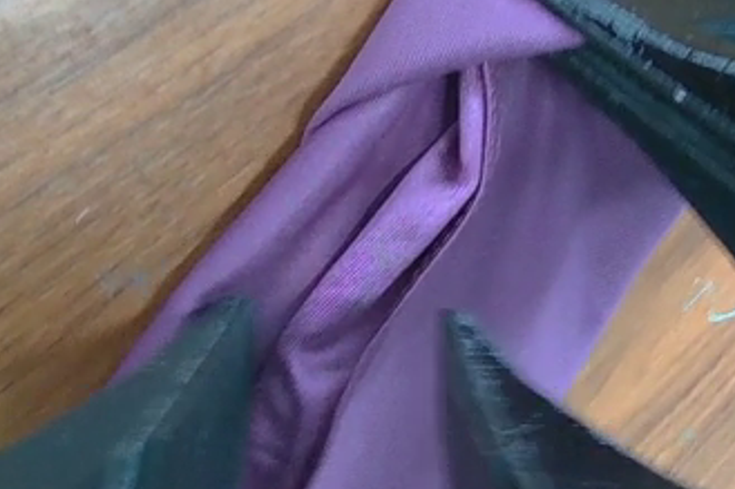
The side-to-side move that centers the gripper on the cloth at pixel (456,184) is 2.1 cm right.
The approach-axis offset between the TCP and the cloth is 2.7 cm.
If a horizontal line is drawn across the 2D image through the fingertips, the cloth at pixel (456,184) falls above it.
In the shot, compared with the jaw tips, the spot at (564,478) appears lower.
